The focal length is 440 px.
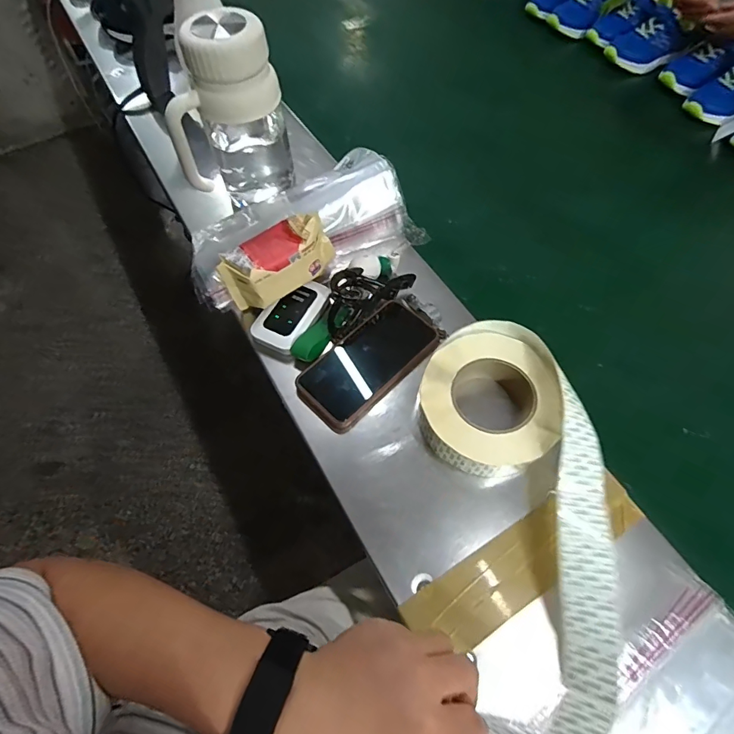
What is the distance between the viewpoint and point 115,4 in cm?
65.5

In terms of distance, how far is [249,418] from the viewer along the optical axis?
115.8 centimetres

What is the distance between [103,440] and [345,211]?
104.3cm

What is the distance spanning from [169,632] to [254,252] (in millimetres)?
360

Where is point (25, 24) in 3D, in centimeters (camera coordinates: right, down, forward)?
(-126.9, -127.3, 164.7)

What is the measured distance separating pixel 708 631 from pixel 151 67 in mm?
1017

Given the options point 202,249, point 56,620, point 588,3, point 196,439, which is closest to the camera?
point 56,620

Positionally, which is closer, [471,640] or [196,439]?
[471,640]

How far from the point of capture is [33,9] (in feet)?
5.362

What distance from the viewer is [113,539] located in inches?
42.32

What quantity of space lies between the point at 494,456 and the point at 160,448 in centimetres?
104.3

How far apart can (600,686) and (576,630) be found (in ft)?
0.123

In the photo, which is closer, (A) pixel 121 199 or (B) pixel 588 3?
(B) pixel 588 3

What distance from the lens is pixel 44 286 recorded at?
4.868 ft

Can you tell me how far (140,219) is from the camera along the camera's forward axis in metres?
1.413

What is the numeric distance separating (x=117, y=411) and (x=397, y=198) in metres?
1.073

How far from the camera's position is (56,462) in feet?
3.853

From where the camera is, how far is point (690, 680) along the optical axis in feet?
1.144

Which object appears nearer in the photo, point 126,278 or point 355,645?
point 355,645

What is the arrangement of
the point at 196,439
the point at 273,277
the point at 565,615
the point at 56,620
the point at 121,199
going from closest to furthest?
the point at 56,620, the point at 565,615, the point at 273,277, the point at 196,439, the point at 121,199

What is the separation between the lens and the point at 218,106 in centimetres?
50.7

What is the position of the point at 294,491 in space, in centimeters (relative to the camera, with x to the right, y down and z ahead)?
(-18.0, 30.9, 110.0)

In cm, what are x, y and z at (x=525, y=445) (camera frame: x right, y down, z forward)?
(14.8, 7.4, 41.3)
